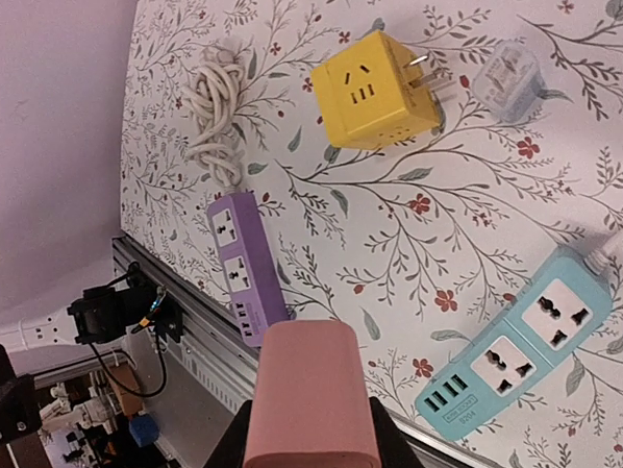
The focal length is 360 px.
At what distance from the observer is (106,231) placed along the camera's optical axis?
68.4 centimetres

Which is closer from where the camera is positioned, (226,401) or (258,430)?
(258,430)

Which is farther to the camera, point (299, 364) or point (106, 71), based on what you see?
point (106, 71)

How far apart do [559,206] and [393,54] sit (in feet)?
0.46

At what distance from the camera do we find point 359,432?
0.200 feet

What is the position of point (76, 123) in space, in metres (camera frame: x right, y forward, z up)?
(-0.456, 0.564, 0.214)

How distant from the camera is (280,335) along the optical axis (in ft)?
0.29

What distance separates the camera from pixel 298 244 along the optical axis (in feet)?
1.10

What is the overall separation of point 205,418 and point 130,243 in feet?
1.17

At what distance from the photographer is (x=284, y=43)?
311 mm

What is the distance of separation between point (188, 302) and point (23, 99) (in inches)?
19.20

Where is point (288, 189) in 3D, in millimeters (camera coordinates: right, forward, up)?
(-22, 335, 42)

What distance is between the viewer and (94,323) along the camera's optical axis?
0.46 metres

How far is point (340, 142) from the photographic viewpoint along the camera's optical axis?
221 mm

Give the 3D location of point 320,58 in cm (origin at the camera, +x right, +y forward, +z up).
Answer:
(0.8, 28.8, 15.4)

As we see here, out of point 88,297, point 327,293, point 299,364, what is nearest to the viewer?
point 299,364

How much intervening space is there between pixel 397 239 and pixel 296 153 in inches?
4.87

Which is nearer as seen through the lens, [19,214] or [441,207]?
[441,207]

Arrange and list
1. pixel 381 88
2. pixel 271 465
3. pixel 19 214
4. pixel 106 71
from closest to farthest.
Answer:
1. pixel 271 465
2. pixel 381 88
3. pixel 19 214
4. pixel 106 71

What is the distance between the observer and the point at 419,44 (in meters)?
0.23

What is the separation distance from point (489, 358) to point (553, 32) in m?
0.21

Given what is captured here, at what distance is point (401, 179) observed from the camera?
25.8 cm

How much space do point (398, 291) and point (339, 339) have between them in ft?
0.65
